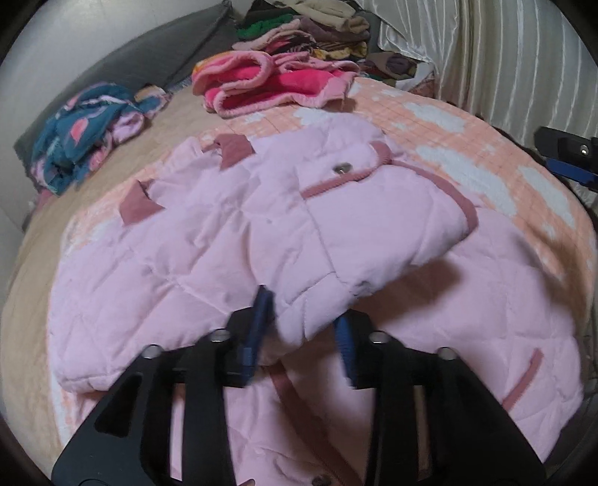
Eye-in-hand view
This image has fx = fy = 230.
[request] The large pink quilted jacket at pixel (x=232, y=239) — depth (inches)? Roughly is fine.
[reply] 6 inches.
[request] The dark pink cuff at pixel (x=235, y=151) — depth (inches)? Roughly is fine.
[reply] 12 inches.
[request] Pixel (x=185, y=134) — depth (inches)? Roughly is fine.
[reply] 21 inches.
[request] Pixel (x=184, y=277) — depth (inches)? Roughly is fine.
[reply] 5 inches.
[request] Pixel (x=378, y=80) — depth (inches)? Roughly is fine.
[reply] 43 inches.
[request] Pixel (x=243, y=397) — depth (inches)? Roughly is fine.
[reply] 5 inches.
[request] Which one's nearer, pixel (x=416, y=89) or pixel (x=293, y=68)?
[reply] Pixel (x=293, y=68).
